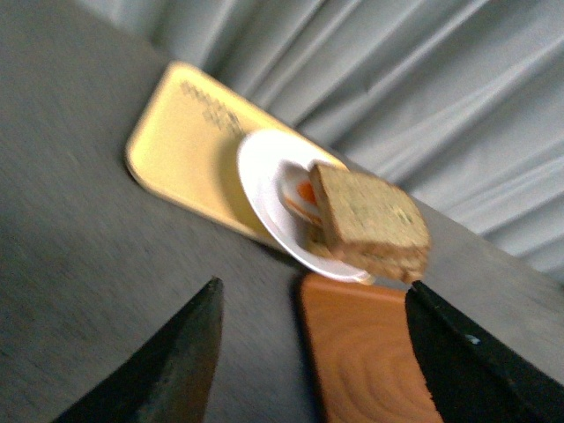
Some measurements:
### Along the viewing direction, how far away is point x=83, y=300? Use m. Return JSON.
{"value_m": 0.21}

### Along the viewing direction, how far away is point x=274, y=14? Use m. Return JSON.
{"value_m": 0.45}

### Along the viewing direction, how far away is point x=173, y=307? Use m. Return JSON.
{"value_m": 0.25}

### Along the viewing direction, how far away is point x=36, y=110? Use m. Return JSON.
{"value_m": 0.28}

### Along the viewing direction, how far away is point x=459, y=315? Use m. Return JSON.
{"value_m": 0.08}

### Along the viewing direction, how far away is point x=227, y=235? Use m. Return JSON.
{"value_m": 0.33}

